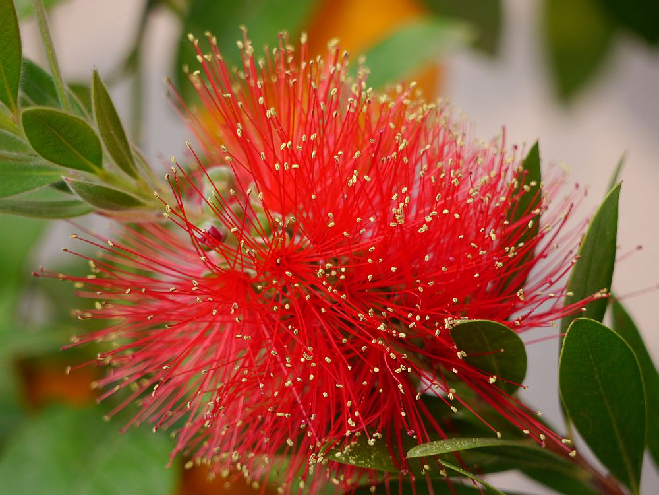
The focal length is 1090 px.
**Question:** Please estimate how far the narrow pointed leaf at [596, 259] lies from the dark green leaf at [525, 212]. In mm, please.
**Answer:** 13

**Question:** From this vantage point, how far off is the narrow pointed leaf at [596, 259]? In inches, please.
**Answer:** 6.4

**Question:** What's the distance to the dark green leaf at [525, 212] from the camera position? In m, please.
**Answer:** 0.167

